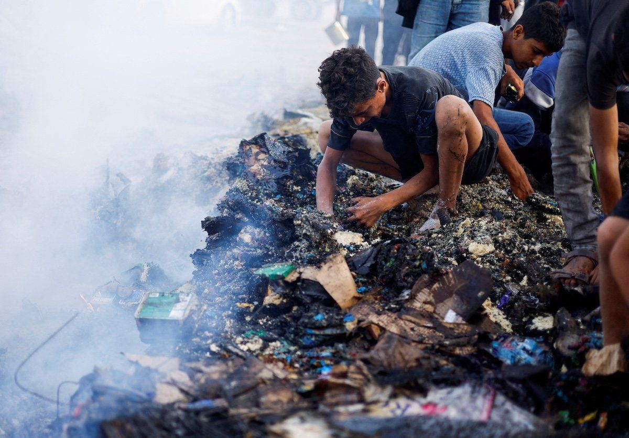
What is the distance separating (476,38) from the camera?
327cm

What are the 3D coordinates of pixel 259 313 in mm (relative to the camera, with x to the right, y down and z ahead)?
(-287, 494, 2312)

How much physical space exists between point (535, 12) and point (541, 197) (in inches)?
52.6

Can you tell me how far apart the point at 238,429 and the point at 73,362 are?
69.4 inches

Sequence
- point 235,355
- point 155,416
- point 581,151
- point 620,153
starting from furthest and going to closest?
point 620,153 → point 581,151 → point 235,355 → point 155,416

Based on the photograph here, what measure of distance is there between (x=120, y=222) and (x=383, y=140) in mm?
2456

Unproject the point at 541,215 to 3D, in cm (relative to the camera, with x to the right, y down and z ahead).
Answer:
(168, -2, 327)

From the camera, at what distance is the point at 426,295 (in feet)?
7.13

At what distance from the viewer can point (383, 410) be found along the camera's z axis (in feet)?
4.92

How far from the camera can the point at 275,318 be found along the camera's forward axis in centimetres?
226

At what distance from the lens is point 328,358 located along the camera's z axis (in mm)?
1917

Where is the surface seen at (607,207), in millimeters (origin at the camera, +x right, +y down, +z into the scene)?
(1500, -56, 2258)

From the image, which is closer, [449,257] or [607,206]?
[607,206]

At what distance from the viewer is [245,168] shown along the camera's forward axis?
3.76 meters

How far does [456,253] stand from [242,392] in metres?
1.60

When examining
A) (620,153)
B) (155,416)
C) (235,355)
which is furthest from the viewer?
(620,153)

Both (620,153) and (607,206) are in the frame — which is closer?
(607,206)

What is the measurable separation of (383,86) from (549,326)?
161cm

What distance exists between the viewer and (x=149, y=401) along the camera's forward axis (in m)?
1.58

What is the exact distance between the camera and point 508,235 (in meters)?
2.85

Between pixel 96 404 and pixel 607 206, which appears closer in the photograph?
pixel 96 404

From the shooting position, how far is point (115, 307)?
3.11 metres

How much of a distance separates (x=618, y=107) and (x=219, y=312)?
348cm
